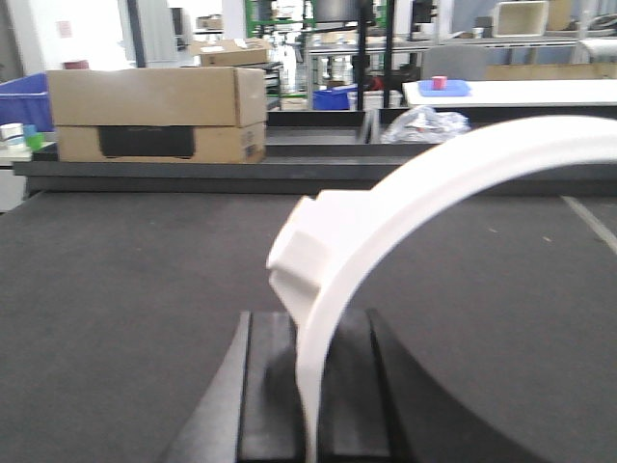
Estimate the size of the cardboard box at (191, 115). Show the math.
Actual size ~ 50.3 cm
Edges: (52, 115), (266, 115)
Size in the image = 266 - 52 = 214 px
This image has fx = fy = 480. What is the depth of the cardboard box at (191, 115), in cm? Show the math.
Distance from the camera = focal length * actual size / size in the image = 480 * 50.3 / 214 = 112.8 cm
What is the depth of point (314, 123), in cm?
191.7
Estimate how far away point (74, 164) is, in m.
1.15
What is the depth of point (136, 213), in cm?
105.5
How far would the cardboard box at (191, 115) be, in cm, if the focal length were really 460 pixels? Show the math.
Distance from the camera = focal length * actual size / size in the image = 460 * 50.3 / 214 = 108.1 cm
